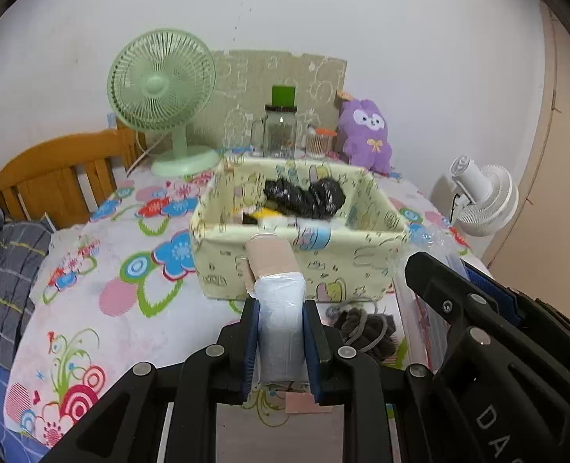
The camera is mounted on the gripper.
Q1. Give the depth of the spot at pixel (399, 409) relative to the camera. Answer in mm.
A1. about 55 millimeters

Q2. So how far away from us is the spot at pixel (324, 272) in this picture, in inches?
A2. about 8.3 inches

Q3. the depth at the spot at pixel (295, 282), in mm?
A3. about 125 millimeters

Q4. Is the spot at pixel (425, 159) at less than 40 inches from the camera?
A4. yes

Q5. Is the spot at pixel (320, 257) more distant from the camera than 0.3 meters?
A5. no

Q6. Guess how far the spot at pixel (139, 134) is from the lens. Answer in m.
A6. about 0.536 meters

